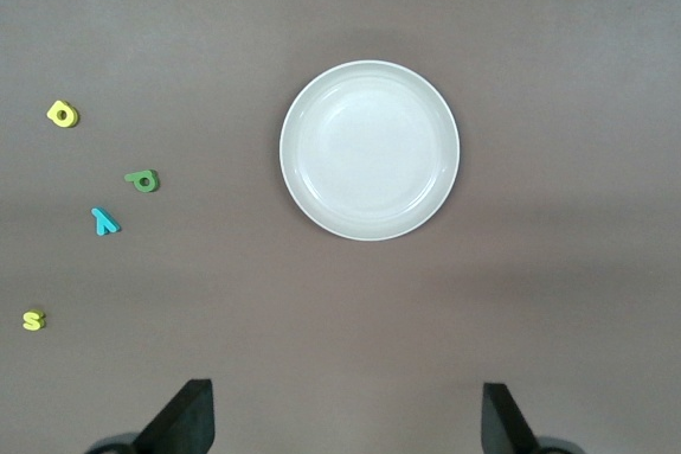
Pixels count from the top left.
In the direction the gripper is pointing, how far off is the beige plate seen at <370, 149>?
37.5 centimetres
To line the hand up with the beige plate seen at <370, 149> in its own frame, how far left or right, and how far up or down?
0.1 centimetres to the right, 10.4 centimetres up
